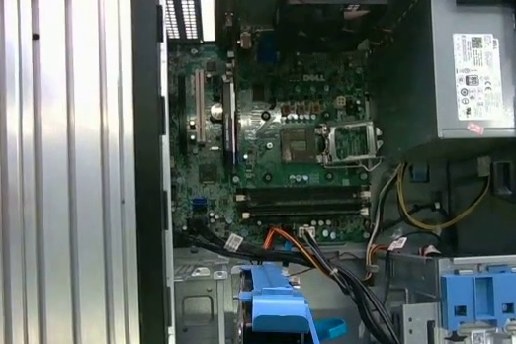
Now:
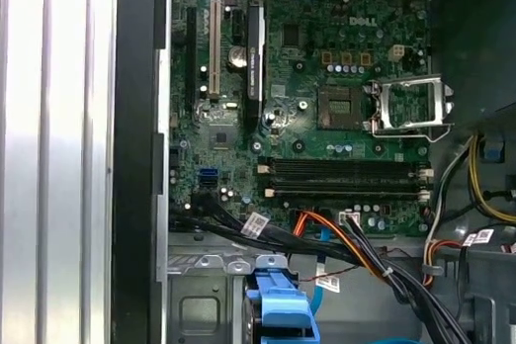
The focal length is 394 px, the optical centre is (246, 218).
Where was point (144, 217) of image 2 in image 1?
[157, 246]
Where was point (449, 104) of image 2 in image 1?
[379, 142]
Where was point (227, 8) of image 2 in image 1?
[208, 74]
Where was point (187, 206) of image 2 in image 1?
[184, 227]
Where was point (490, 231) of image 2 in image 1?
[405, 239]
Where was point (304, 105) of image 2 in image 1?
[271, 145]
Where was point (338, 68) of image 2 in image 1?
[295, 116]
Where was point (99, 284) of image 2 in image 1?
[119, 289]
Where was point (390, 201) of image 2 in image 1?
[340, 216]
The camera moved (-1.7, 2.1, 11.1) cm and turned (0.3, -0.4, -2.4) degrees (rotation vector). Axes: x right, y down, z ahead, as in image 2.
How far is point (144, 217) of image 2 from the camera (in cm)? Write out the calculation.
Same point in image 1: (157, 246)
Lens distortion: small
With the camera's turn undone = (157, 246) rotated by (-0.3, 0.4, 2.4) degrees = (159, 244)
Disparity in y = 244 - 217 = 27 px
Pixels from centre = 244 - 218 = 26 px
Depth = (focal length * move down - pixels from centre * move ahead) / disparity = (394 * 2.1 - 26 * 11.1) / 27 = (827.4 - 288.6) / 27 = 538.8 / 27 = 20.0 cm
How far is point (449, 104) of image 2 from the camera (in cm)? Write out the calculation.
Same point in image 1: (379, 142)
Lens distortion: small
With the camera's turn undone = (379, 142) rotated by (-0.3, 0.4, 2.4) degrees = (385, 150)
Disparity in x = 385 - 449 = -64 px
Pixels from centre = 385 - 246 = 139 px
Depth = (focal length * move right - pixels from centre * move ahead) / disparity = (394 * (-1.7) - 139 * 11.1) / (-64) = (-669.8 - 1542.9) / (-64) = -2212.7 / (-64) = 34.6 cm
